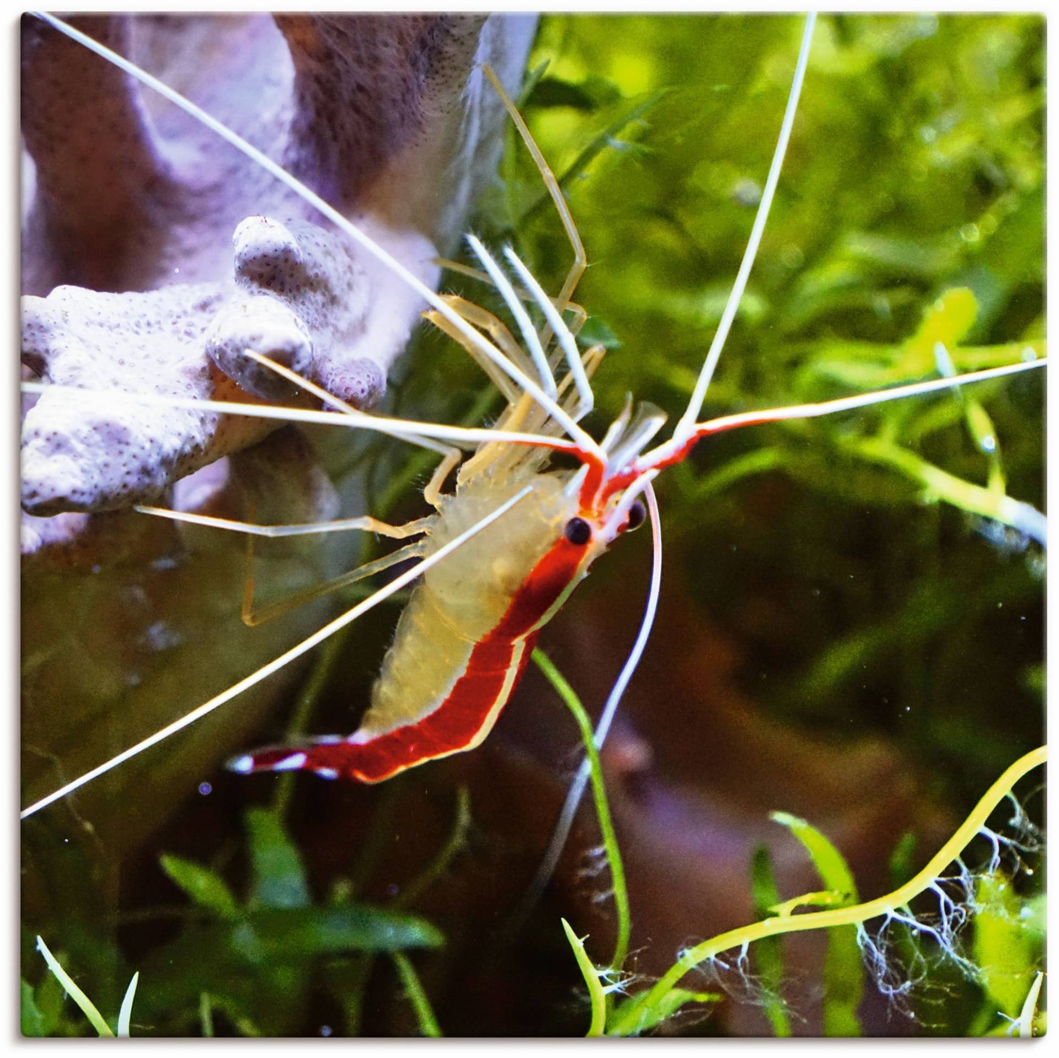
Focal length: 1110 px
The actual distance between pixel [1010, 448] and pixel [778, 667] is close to 4 cm.
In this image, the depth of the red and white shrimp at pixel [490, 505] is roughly 11 cm.
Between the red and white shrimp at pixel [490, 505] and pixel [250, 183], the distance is 4 cm.
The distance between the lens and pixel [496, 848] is 12 cm.
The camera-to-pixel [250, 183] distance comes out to 11 cm.
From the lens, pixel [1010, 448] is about 13 cm away.
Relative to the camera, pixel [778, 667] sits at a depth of 13 cm.
